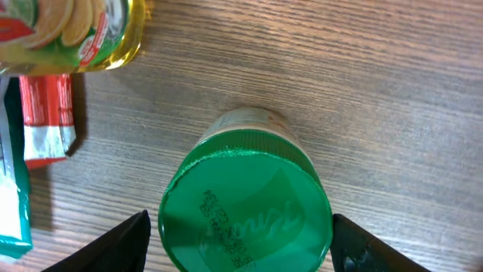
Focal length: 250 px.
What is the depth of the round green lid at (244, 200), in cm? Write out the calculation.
Actual size ~ 5.6 cm
Edges: (161, 200), (327, 200)
Size in the image = 327 - 161 = 166 px
Depth = focal length * actual size / size in the image = 250 * 5.6 / 166 = 8.4 cm
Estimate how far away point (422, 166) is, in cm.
16.5
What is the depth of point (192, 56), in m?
0.157
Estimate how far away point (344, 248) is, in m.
0.081
